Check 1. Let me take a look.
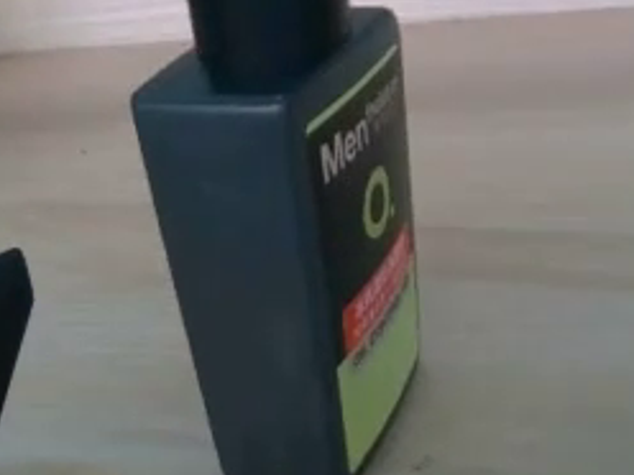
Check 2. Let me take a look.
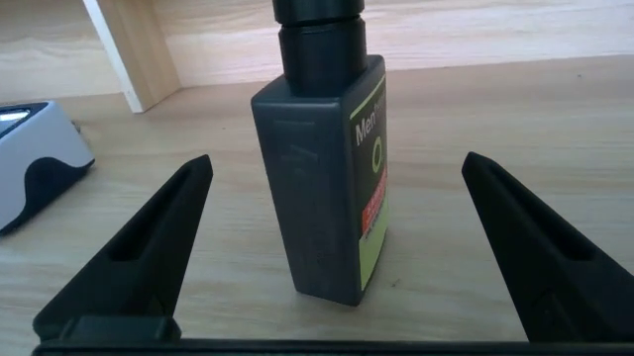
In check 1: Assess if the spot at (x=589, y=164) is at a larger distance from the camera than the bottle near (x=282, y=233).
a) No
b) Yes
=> b) Yes
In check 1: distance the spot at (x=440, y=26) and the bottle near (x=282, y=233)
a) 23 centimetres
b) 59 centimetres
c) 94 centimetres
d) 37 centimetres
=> d) 37 centimetres
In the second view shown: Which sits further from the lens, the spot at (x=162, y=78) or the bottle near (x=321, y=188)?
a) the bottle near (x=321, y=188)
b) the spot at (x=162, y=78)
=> b) the spot at (x=162, y=78)
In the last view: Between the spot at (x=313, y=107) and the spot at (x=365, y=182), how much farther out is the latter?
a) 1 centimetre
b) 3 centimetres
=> b) 3 centimetres
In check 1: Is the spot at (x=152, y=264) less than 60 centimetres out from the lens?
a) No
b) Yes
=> b) Yes
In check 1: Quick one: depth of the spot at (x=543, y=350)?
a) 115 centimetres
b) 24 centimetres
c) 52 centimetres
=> b) 24 centimetres
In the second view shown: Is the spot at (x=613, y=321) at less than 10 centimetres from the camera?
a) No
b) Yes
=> b) Yes
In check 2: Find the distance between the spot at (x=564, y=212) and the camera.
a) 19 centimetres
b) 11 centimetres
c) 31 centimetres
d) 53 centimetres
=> a) 19 centimetres
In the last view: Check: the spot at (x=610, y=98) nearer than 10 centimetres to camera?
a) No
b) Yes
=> a) No
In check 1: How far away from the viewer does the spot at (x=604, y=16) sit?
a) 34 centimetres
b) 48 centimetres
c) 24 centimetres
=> b) 48 centimetres
